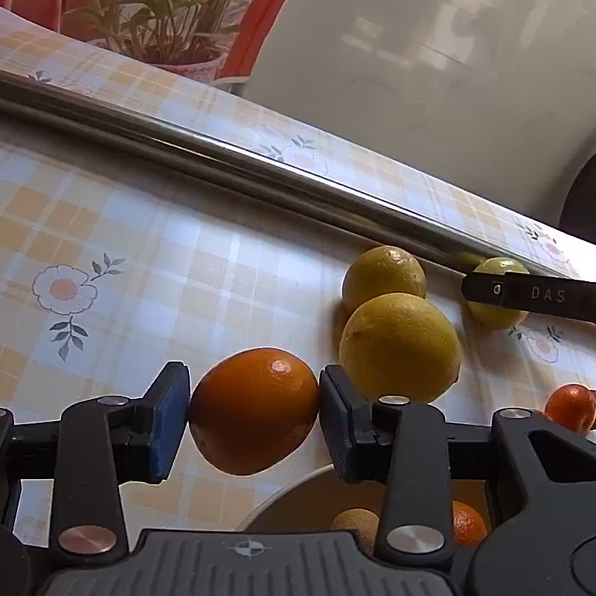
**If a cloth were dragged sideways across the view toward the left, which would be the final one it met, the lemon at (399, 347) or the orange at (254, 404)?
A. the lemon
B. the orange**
B

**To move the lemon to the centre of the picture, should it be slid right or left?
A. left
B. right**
A

